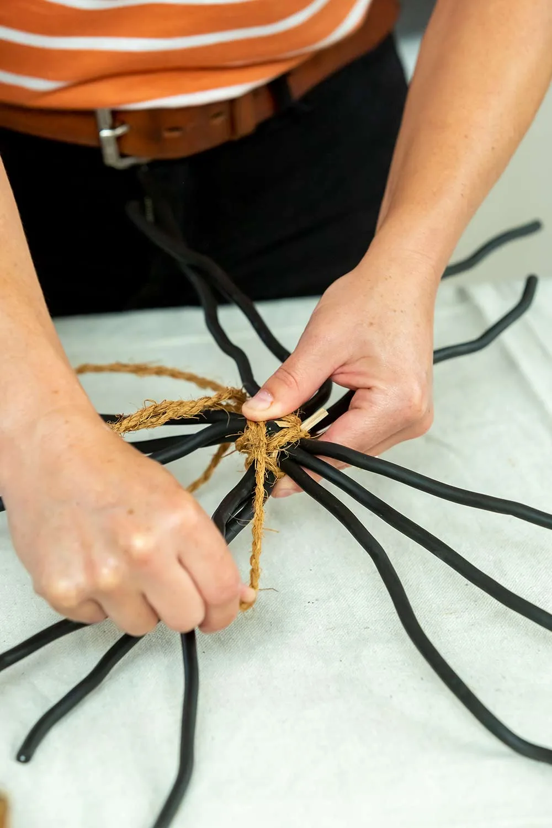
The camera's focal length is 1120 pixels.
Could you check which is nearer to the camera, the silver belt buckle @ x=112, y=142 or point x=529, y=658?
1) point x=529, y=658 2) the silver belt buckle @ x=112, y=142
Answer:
1
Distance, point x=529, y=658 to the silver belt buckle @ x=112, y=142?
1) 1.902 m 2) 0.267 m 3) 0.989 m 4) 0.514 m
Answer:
4
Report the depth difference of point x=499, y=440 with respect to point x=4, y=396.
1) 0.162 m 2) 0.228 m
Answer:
2
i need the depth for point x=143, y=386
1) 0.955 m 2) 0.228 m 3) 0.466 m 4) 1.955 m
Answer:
1
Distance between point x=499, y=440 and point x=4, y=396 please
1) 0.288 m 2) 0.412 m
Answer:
2
